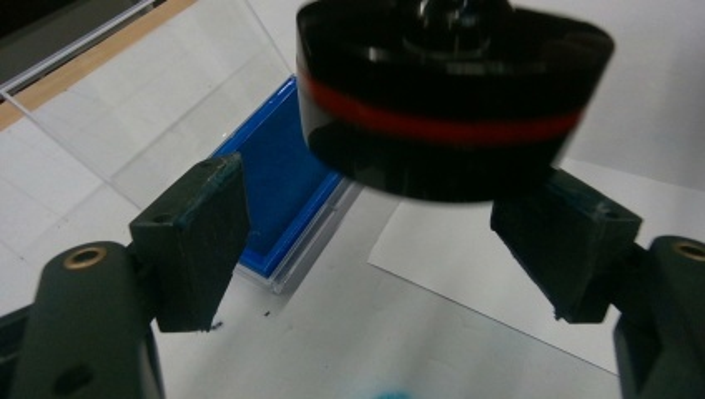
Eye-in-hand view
### What's the distance from my viewpoint to the spot at <634, 117> in cm? Leave out the unit.
21.1

### Quick one: the spot at <647, 328> nearer the lens than the spot at <246, 263>?
yes

### Could you check if the spot at <140, 288> is closer to the camera than 4.9 cm?
no

### Give me the depth of the spot at <504, 211>. Give it in cm. Leave out the unit.
10.4

